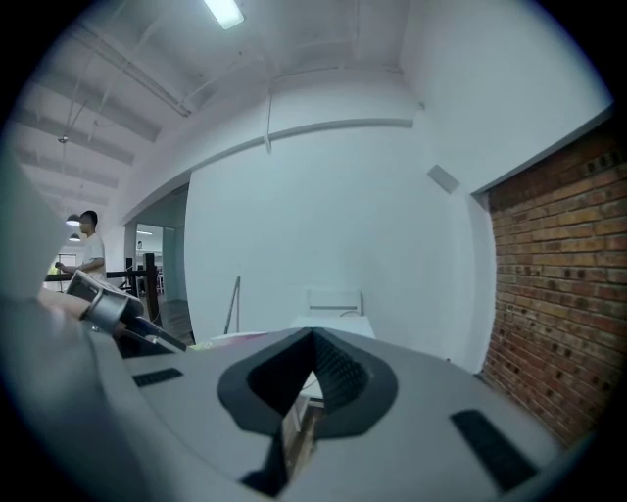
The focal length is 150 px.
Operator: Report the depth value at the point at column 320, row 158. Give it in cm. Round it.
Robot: 101 cm
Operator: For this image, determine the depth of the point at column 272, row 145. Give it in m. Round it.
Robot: 1.10 m
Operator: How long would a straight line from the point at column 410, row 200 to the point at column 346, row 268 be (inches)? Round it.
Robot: 25 in
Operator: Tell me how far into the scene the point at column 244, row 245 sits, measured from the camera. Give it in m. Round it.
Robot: 1.10 m
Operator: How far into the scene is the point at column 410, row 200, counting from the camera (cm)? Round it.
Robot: 88 cm
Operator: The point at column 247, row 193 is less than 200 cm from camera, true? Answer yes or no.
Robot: Yes
